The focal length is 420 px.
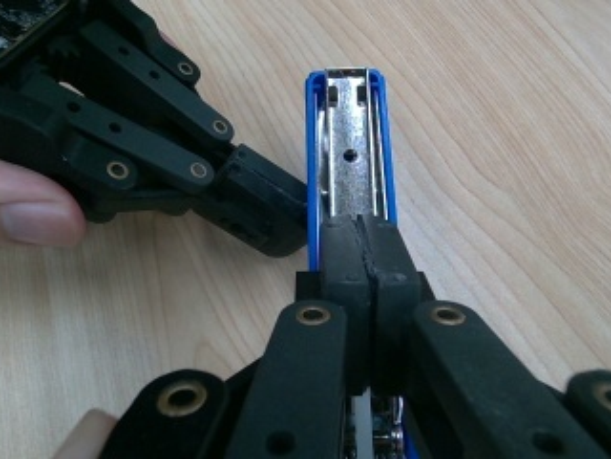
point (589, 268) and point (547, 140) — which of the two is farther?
point (547, 140)

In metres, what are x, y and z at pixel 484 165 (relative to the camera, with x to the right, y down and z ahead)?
(0.075, -0.027, 0.171)

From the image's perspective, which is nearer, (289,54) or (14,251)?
(14,251)

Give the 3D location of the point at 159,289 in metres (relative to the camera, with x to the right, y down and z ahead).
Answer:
(-0.054, 0.022, 0.155)

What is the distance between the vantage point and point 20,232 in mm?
100

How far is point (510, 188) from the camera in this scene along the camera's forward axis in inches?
6.53

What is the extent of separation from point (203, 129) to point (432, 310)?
8.7 cm

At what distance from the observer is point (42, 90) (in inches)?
3.93

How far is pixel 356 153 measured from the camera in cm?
10.6

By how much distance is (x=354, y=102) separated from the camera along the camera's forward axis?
0.111 metres

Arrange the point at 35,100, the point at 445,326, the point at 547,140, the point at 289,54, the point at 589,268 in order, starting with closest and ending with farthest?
the point at 445,326 → the point at 35,100 → the point at 589,268 → the point at 547,140 → the point at 289,54

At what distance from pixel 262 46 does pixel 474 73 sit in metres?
0.106

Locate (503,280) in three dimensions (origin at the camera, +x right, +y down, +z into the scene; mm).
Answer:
(72, 18, 148)

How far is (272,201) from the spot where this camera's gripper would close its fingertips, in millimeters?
31

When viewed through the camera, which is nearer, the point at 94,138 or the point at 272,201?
the point at 94,138

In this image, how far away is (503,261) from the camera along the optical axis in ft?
0.497

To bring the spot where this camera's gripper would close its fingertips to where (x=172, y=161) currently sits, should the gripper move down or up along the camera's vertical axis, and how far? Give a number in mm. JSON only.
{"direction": "up", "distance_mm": 25}

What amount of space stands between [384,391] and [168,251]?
0.361 feet

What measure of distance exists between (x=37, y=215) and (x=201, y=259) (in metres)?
0.067

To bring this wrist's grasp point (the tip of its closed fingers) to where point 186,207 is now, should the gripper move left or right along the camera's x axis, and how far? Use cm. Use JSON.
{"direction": "left", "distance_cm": 4.8}

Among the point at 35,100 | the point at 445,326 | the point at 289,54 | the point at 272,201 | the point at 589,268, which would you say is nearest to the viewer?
the point at 445,326

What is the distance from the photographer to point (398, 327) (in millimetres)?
76

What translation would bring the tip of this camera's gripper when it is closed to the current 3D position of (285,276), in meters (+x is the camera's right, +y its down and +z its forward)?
(-0.021, 0.011, 0.042)

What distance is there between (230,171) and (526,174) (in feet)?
0.401

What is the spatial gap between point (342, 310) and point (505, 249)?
0.108m

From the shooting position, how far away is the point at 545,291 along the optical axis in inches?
5.72

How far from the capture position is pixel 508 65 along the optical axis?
197 millimetres
